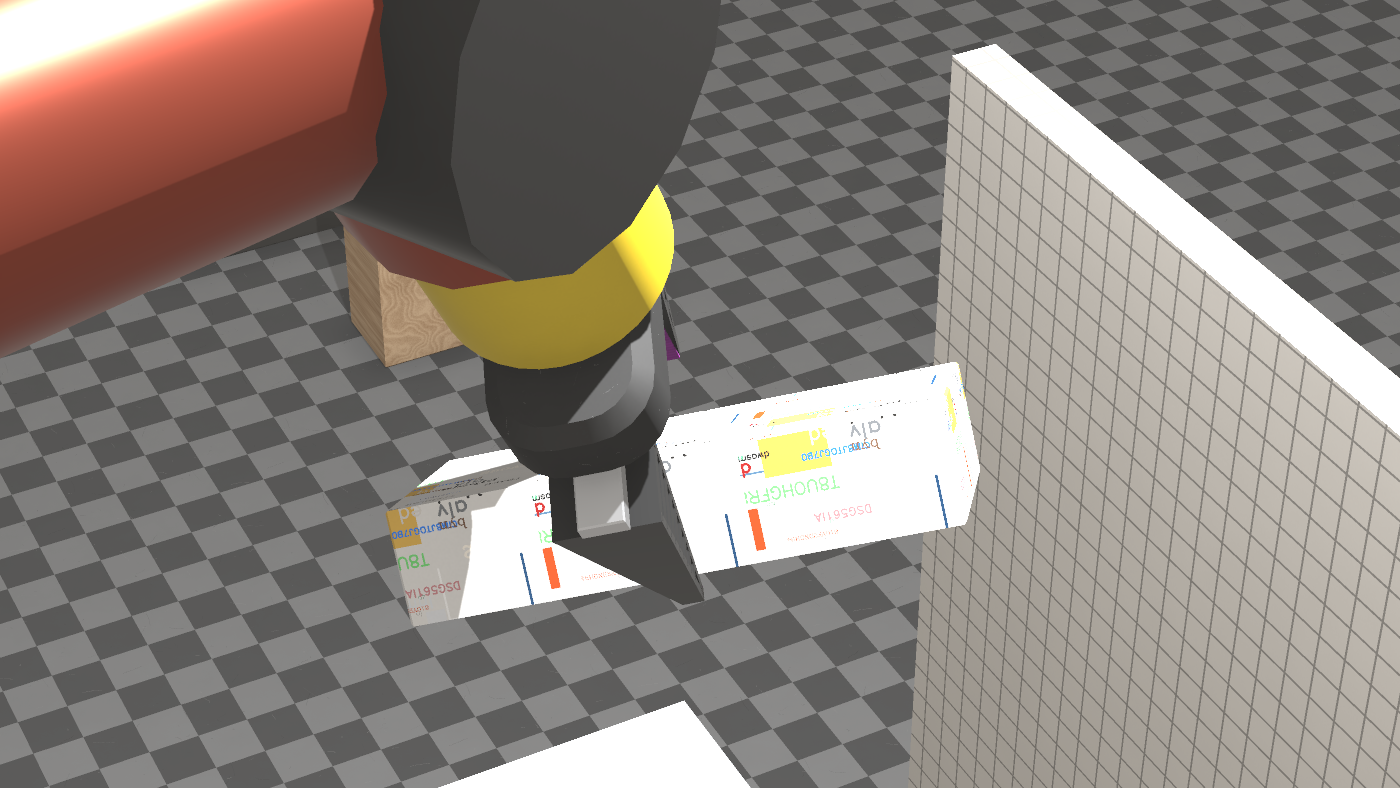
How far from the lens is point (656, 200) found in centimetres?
74.0

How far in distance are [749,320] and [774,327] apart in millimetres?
26

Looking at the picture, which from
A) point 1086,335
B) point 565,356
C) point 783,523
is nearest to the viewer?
point 565,356

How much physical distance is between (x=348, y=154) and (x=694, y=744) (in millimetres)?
677

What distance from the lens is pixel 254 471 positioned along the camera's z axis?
8.504ft

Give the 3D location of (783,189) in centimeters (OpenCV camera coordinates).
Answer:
(8.5, -20.8, 296.6)

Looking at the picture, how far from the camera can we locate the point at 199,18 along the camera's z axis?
55.5 centimetres

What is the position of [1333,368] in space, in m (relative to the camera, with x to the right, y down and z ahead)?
(0.213, -0.009, 0.982)

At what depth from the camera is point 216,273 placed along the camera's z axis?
284.3cm

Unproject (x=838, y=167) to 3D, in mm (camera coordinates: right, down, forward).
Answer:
(142, -233, 3000)

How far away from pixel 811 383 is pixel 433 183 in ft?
6.903

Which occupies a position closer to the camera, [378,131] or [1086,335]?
[378,131]

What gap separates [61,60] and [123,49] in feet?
0.048

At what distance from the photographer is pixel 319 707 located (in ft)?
7.694

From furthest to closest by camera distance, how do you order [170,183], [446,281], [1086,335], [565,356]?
[1086,335] → [565,356] → [446,281] → [170,183]

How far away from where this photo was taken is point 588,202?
0.645m

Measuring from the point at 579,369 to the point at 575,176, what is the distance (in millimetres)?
119

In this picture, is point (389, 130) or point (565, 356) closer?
point (389, 130)

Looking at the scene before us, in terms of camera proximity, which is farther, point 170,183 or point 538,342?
point 538,342

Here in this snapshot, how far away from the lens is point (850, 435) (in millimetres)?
841

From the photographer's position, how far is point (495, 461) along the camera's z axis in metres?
0.920

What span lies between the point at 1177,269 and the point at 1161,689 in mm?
187

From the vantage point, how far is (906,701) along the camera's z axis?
2.352 metres
